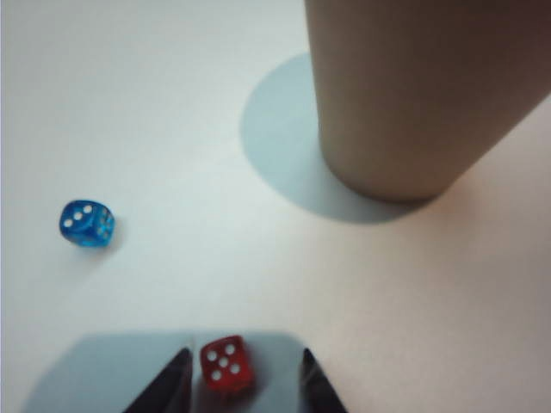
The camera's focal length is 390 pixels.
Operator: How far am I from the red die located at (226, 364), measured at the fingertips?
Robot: roughly 0.9cm
